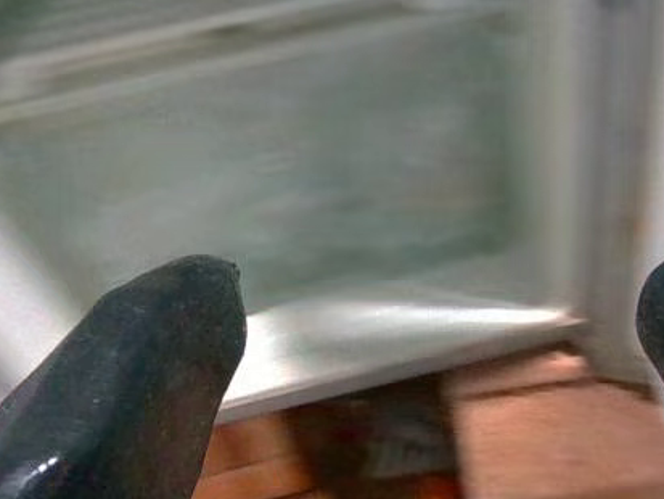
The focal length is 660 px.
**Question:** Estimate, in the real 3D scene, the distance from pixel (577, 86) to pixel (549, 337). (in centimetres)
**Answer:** Measured point to point, pixel (577, 86) and pixel (549, 337) are 22cm apart.

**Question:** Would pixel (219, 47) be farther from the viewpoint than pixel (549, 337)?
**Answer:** No.

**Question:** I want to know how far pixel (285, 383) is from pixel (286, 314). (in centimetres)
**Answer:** Pixel (285, 383) and pixel (286, 314) are 7cm apart.

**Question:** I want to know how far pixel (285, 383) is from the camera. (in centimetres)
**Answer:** From the viewpoint of this photo, pixel (285, 383) is 53cm away.

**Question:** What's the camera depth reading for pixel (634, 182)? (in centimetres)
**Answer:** In camera coordinates, pixel (634, 182) has a depth of 35cm.

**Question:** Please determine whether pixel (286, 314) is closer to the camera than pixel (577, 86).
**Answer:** No.

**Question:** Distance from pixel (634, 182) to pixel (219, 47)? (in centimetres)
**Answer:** Measured in 3D, the distance from pixel (219, 47) to pixel (634, 182) is 27cm.

